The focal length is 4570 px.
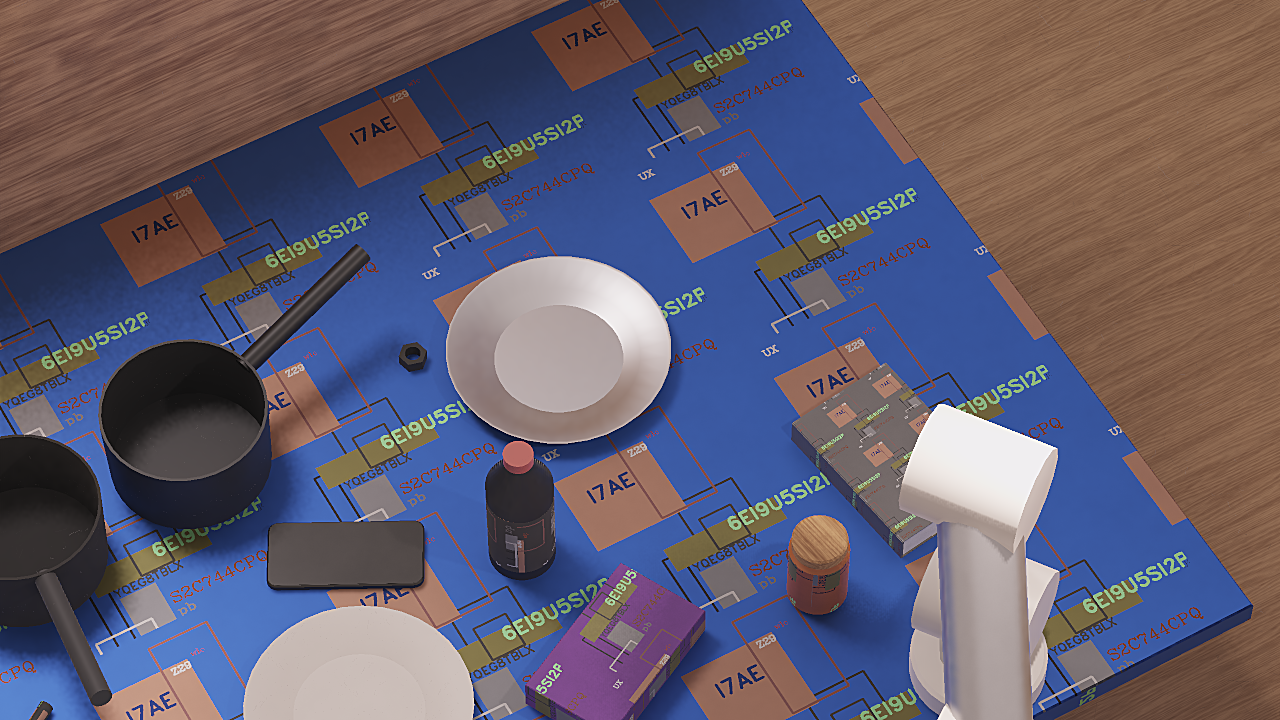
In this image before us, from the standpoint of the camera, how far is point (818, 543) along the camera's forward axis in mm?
4476

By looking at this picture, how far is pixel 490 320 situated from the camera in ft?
15.531

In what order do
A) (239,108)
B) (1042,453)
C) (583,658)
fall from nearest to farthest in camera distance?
1. (1042,453)
2. (583,658)
3. (239,108)

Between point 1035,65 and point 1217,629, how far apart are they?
4.454 ft

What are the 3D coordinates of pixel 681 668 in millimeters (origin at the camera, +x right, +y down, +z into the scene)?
(41, 305, 4514)

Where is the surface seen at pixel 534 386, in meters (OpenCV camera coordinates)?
(-0.108, 0.027, 4.695)

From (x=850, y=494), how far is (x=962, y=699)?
20.92 inches

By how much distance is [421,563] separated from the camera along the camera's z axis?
457.2 centimetres

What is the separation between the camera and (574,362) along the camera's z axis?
4712mm

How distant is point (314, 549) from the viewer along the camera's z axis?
4.582 meters

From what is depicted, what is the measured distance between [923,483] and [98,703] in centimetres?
85.3

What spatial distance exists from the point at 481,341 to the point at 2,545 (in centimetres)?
53.5

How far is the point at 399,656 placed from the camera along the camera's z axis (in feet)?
14.813

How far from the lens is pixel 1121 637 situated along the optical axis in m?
4.533

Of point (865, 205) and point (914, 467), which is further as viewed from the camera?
point (865, 205)

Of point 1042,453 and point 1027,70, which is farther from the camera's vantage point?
point 1027,70

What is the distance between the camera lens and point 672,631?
449.4cm
